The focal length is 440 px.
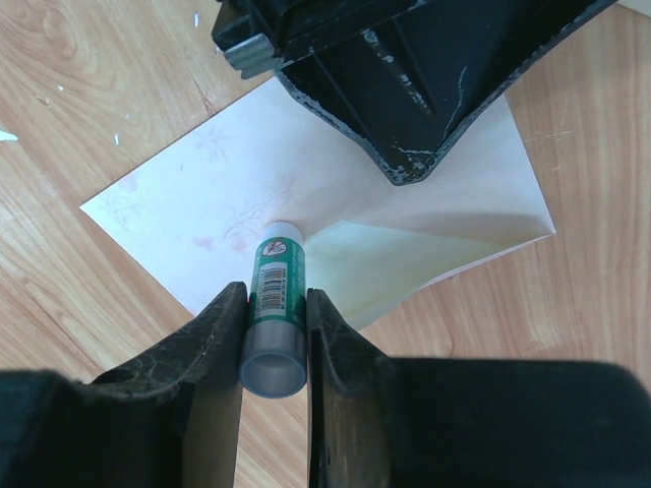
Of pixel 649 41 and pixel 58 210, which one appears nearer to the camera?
pixel 649 41

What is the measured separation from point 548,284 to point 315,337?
0.475 ft

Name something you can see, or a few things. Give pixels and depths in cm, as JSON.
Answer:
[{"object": "wooden table", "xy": [19, 80], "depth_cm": 14.6}, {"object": "small green-labelled glue stick", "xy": [279, 275], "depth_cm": 14.5}]

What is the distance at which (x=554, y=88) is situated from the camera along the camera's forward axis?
0.500 ft

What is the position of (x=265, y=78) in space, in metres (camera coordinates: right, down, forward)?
(-0.021, -0.057, 0.148)

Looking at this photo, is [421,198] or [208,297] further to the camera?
[208,297]

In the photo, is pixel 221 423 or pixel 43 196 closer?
pixel 221 423

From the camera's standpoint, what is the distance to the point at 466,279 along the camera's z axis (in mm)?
200

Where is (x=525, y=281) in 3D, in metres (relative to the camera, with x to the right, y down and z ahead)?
(0.089, 0.017, 0.201)

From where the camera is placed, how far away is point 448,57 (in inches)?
4.22

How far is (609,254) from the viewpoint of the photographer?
193 mm

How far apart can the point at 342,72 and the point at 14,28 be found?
0.12 metres

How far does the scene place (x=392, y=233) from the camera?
18.5 centimetres

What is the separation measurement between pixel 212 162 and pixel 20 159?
0.08 m

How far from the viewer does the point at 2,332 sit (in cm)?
21.9

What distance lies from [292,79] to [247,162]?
2.69 inches

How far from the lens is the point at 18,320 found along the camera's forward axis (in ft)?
0.70

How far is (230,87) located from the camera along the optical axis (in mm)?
150
